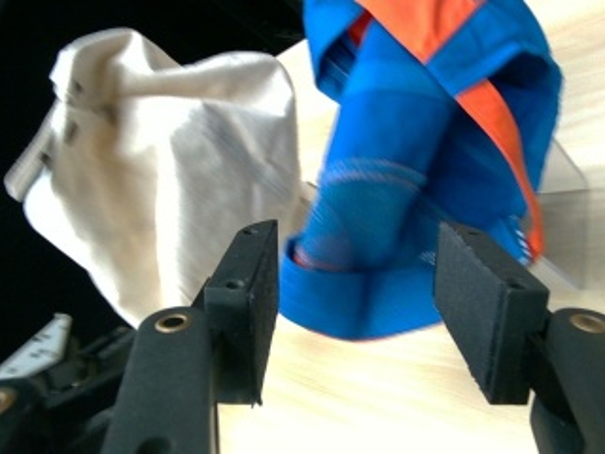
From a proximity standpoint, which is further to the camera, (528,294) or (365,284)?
(365,284)

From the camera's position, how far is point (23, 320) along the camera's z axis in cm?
112.7

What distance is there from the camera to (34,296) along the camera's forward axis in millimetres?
1148

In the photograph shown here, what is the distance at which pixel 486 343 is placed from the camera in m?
0.075

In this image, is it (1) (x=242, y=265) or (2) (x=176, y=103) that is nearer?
(1) (x=242, y=265)

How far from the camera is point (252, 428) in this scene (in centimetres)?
39.8

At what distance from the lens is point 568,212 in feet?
0.791

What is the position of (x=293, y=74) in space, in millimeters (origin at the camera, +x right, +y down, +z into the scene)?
(-11, -212, 573)

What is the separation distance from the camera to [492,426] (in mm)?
237

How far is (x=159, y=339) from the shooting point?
6.5 centimetres

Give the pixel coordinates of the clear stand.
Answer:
(566, 218)

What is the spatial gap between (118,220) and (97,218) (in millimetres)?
11

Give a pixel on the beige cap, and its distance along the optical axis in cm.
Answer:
[159,161], 22.7 cm

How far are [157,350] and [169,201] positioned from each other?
0.171 metres

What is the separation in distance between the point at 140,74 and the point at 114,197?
0.072 m

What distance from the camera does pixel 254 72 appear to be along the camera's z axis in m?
0.253

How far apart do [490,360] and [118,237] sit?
0.221 meters

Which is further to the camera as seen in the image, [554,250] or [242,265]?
[554,250]

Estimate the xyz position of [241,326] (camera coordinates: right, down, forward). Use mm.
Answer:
(-11, 17, 72)
